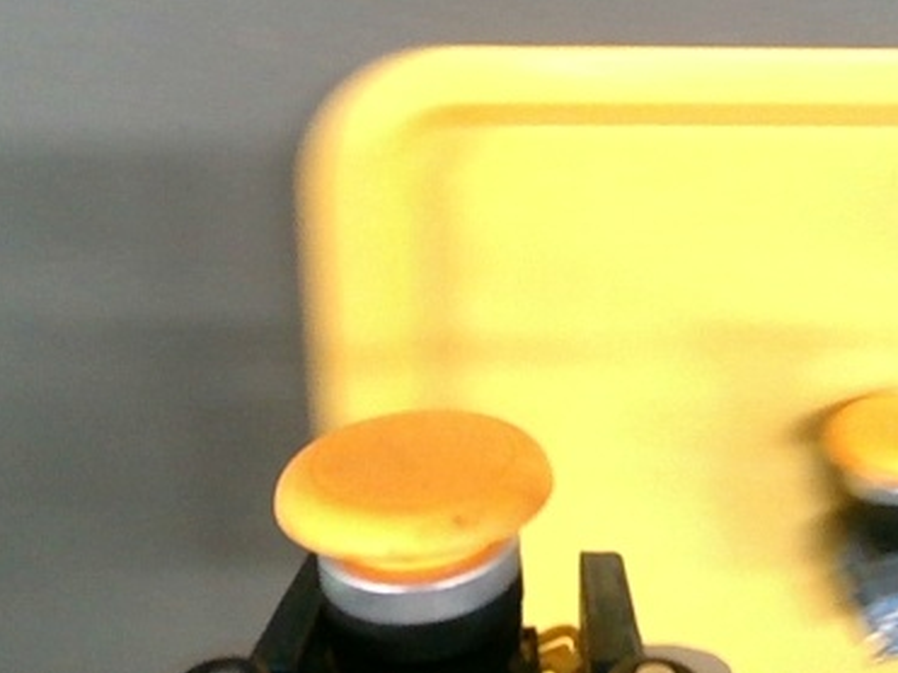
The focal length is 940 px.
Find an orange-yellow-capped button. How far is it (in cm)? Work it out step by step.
Location: (405, 495)
Edge pixels: (277, 495), (548, 495)
Apparent size = 548 - 277 = 271 px
Physical size ≈ 3.8 cm
Distance = focal length · physical size / apparent size = 940 · 3.8 / 271 = 13.2 cm
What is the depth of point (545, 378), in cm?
28.8
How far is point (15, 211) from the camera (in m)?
0.270
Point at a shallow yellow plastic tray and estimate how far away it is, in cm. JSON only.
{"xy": [647, 257], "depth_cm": 27.7}
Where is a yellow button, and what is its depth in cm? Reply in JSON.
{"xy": [889, 439], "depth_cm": 27.3}
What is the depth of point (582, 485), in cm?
30.1
